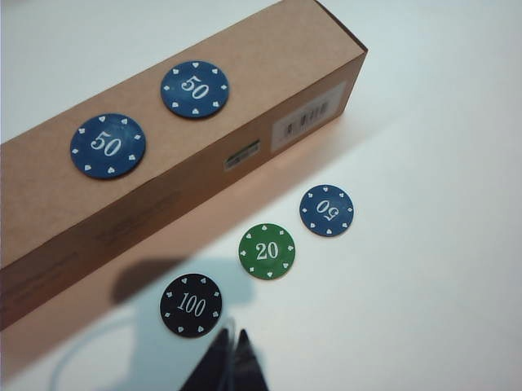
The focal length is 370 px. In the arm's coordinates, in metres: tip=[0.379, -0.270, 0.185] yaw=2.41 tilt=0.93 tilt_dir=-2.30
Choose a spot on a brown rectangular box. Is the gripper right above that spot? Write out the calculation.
Brown rectangular box: at (268, 57)
Going straight down, the gripper lands at: (252, 355)
Offset right in the image ≈ 0.007 m
Offset up in the image ≈ 0.167 m
Image right, in the arm's axes = (cos(yaw), sin(yaw)) = (cos(2.41), sin(2.41)) = (-0.744, 0.668)
Image up, in the arm's axes = (-sin(yaw), cos(yaw)) = (-0.668, -0.744)
Move = offset right × image right + offset up × image up = 0.007 × (-0.744, 0.668) + 0.167 × (-0.668, -0.744) = (-0.117, -0.120) m
New position = tip + move = (0.379, -0.270) + (-0.117, -0.120) = (0.262, -0.390) m
Distance to move = √((-0.117)² + (-0.120)²) = 0.168 m
Lined up (within 0.02 m)? 0.168 ≥ 0.02, so no
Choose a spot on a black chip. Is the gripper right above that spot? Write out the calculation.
Black chip: at (191, 305)
Going straight down, the gripper lands at: (252, 355)
Offset right in the image ≈ -0.040 m
Offset up in the image ≈ 0.028 m
Image right, in the arm's axes = (cos(yaw), sin(yaw)) = (cos(2.41), sin(2.41)) = (-0.744, 0.668)
Image up, in the arm's axes = (-sin(yaw), cos(yaw)) = (-0.668, -0.744)
Move = offset right × image right + offset up × image up = -0.040 × (-0.744, 0.668) + 0.028 × (-0.668, -0.744) = (0.011, -0.048) m
New position = tip + move = (0.379, -0.270) + (0.011, -0.048) = (0.390, -0.318) m
Distance to move = √(0.011² + (-0.048)²) = 0.049 m
Lined up (within 0.02 m)? 0.049 ≥ 0.02, so no
